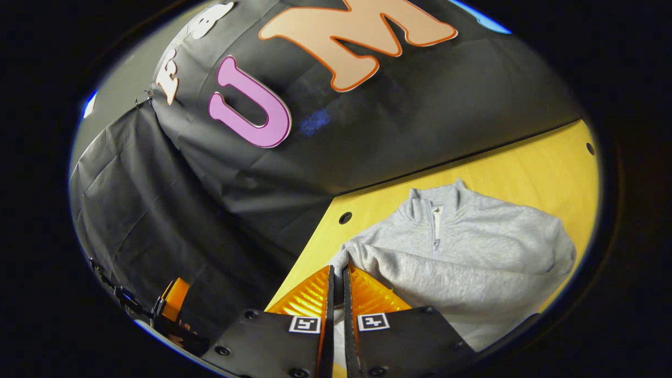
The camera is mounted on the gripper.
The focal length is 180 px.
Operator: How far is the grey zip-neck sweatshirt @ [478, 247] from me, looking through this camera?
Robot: 21.3 cm
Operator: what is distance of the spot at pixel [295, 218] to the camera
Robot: 73.2 cm
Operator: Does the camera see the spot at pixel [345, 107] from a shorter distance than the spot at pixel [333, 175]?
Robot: yes
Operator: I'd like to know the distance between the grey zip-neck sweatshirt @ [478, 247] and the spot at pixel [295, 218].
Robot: 66.2 cm
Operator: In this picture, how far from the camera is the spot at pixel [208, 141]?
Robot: 51.4 cm
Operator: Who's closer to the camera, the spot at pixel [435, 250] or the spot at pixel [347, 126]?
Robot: the spot at pixel [435, 250]
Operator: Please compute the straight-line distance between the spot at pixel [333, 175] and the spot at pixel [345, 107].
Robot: 26.0 cm
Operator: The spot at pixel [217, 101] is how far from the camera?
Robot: 41.2 cm
